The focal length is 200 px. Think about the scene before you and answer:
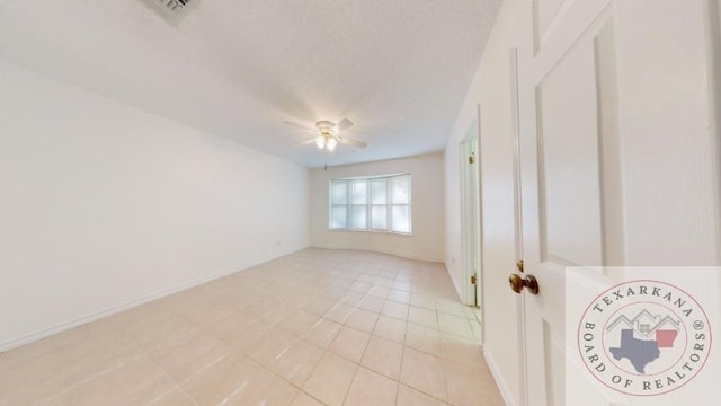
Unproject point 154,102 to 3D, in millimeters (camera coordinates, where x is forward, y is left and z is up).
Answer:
(2225, 2247, 1102)

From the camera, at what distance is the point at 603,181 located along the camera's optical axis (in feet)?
1.61

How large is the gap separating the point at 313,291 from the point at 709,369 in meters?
2.83

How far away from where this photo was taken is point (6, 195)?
1.65 metres

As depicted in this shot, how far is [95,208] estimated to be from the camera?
2082 mm

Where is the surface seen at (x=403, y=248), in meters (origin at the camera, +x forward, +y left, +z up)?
(4.36, -0.93, -0.98)

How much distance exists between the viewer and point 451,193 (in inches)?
123

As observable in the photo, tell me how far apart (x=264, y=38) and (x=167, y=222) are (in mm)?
2615

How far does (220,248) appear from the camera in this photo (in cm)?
327

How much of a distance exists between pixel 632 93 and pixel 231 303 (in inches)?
126

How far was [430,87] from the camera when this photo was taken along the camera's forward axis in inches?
76.1

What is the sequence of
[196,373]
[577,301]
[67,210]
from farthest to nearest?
1. [67,210]
2. [196,373]
3. [577,301]

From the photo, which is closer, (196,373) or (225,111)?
(196,373)

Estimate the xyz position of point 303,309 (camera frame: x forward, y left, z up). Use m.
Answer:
(2.26, 0.63, -1.18)

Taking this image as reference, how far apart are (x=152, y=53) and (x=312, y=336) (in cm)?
259

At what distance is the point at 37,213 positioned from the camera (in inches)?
70.2

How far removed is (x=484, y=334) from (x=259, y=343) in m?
1.83

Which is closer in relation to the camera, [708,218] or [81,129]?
[708,218]

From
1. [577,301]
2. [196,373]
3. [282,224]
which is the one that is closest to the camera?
[577,301]

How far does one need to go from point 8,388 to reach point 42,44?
91.9 inches

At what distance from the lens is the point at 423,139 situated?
3.28m

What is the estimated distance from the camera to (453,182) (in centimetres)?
292
